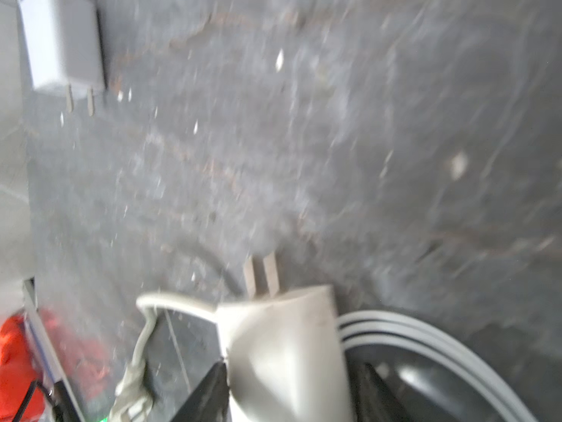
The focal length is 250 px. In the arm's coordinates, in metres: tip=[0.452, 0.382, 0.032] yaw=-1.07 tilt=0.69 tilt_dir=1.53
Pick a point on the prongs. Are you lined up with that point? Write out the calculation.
Prongs: at (272, 275)
Going straight down, the gripper lands at: (290, 373)
Offset right in the image ≈ -0.022 m
Offset up in the image ≈ 0.027 m
Image right, in the arm's axes = (cos(yaw), sin(yaw)) = (cos(-1.07), sin(-1.07)) = (0.480, -0.877)
Image up, in the arm's axes = (-sin(yaw), cos(yaw)) = (0.877, 0.480)
Move = offset right × image right + offset up × image up = -0.022 × (0.480, -0.877) + 0.027 × (0.877, 0.480) = (0.013, 0.032) m
Goal = tip + move = (0.452, 0.382) + (0.013, 0.032) = (0.465, 0.414) m
Length of the move = √(0.013² + 0.032²) = 0.035 m
Lined up (within 0.02 m)? 0.035 ≥ 0.02, so no
